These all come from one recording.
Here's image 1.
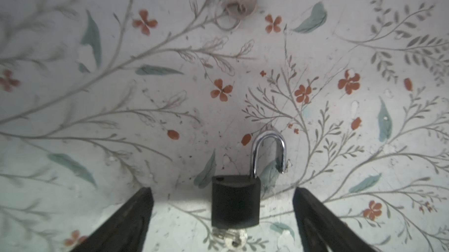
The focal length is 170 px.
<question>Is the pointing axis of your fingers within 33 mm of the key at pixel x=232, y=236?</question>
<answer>nope</answer>
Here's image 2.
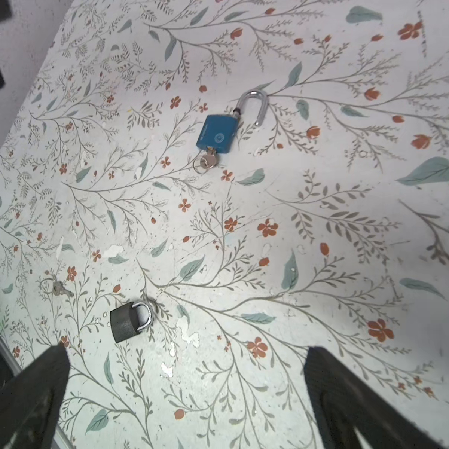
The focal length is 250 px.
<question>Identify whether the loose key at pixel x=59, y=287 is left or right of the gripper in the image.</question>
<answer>Easy: left.</answer>
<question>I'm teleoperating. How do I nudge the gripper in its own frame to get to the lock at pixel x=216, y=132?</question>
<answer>33 mm right, 44 mm up and 215 mm forward in the hand's frame.</answer>
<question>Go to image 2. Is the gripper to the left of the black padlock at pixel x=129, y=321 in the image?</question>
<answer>nope</answer>
